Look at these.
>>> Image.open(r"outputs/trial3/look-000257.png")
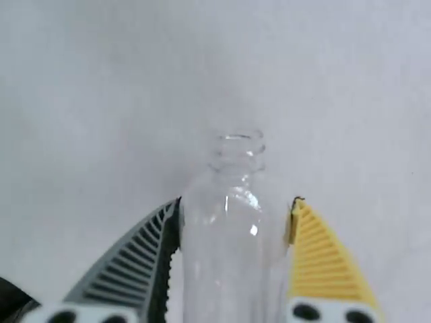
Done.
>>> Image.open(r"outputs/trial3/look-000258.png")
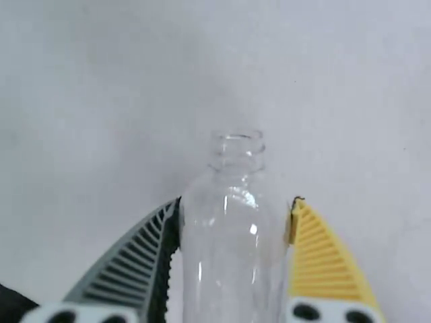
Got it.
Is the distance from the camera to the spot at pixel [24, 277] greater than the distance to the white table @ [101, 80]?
Yes

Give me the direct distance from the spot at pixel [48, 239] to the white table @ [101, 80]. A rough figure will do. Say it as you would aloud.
One hundred twenty-one millimetres

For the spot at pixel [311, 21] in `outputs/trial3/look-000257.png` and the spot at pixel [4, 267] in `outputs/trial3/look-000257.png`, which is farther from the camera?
The spot at pixel [4, 267] in `outputs/trial3/look-000257.png`

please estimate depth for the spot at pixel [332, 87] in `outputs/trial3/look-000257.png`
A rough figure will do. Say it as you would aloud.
One hundred seventy-four millimetres

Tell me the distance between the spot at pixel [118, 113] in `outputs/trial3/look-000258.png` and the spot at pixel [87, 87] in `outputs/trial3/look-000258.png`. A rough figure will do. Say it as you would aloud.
Twenty-six millimetres

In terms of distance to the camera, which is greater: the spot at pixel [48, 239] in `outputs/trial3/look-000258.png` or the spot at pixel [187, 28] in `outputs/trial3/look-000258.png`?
The spot at pixel [48, 239] in `outputs/trial3/look-000258.png`

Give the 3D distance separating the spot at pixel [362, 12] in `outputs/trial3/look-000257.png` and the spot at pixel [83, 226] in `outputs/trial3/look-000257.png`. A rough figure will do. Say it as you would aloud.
Two hundred twenty-one millimetres

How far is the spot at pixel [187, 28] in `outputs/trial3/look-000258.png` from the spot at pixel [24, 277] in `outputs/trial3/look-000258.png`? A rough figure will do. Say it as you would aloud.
Two hundred fifteen millimetres

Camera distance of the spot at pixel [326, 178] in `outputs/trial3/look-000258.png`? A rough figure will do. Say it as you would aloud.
One hundred seventy-eight millimetres

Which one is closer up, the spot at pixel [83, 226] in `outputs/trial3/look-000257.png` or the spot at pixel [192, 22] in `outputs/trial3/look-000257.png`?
The spot at pixel [192, 22] in `outputs/trial3/look-000257.png`

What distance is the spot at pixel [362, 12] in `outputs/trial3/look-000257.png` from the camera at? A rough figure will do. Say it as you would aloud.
One hundred sixty-seven millimetres

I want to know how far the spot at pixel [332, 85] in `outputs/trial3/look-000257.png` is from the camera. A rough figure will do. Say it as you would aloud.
One hundred seventy-four millimetres

